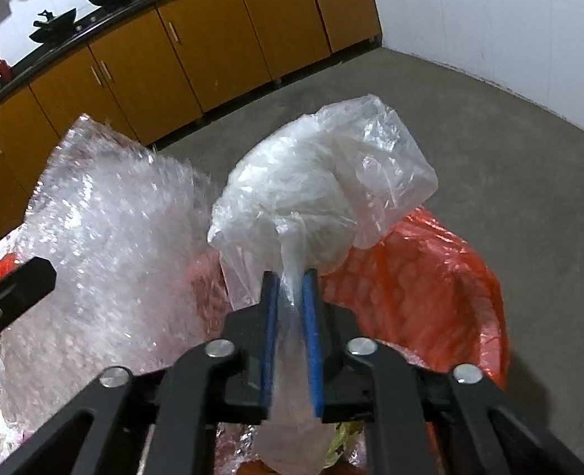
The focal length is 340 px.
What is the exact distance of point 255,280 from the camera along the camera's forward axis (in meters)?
0.12

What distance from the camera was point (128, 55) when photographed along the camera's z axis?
1.36 m

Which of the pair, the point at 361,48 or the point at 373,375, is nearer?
the point at 373,375

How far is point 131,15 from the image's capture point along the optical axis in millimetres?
1245

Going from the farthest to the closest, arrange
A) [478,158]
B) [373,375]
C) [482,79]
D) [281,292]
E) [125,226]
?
[482,79] > [478,158] > [125,226] > [281,292] > [373,375]

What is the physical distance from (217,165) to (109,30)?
0.87m

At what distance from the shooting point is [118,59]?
4.432ft

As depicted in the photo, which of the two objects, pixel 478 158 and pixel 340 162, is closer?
pixel 340 162

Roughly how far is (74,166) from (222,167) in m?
1.31

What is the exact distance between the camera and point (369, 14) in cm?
167.4

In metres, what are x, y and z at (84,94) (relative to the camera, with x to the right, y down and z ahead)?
(-1.047, -0.682, 1.377)

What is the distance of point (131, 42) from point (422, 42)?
4.933ft

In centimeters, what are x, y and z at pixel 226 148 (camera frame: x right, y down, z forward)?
(-30.4, -40.8, 153.3)

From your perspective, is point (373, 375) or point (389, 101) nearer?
point (373, 375)

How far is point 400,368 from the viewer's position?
71 millimetres

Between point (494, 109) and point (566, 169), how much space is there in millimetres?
433

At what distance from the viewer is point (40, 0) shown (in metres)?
1.29

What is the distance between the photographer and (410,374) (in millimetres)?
69

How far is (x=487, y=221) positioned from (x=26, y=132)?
2.06 meters

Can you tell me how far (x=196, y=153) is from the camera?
1.58m

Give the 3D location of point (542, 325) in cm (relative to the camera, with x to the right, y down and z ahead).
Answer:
(56.4, 22.0, 61.0)

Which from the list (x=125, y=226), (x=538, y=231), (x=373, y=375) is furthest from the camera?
(x=538, y=231)

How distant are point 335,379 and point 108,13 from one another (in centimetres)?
202.7
